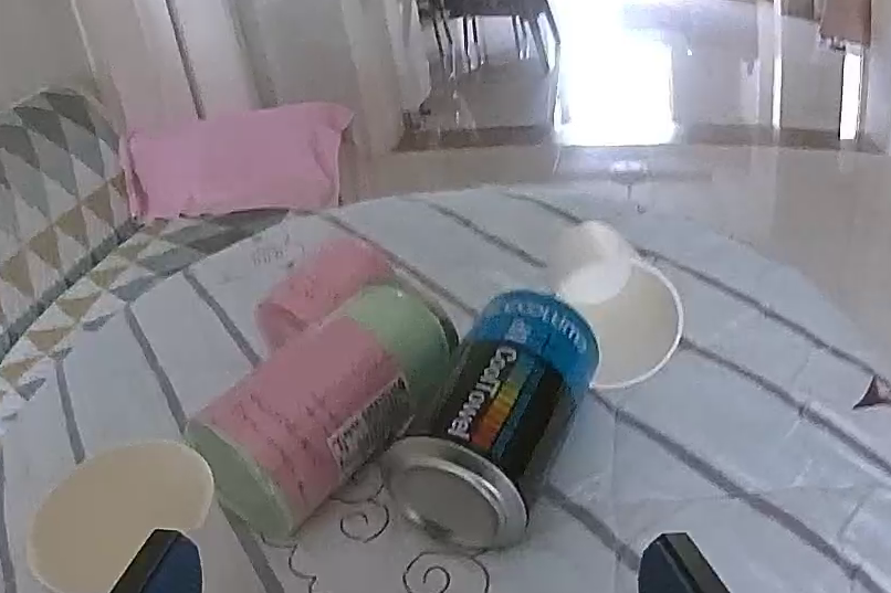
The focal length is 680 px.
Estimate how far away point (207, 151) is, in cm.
153.0
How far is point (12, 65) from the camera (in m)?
1.47
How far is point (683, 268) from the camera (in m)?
0.43
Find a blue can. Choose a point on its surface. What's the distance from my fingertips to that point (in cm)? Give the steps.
Where the fingertips would meet: at (423, 555), depth ≈ 12.9 cm
Blue can: at (469, 468), depth ≈ 25.3 cm
Ahead = object depth − fingertip depth = 25.3 − 12.9 = 12.4 cm
Right of the fingertips ≈ 1.8 cm
Down from the fingertips ≈ 0.1 cm
Distance = √(ahead² + right² + down²) = √(12.4² + 1.8² + 0.1²) = 12.5 cm
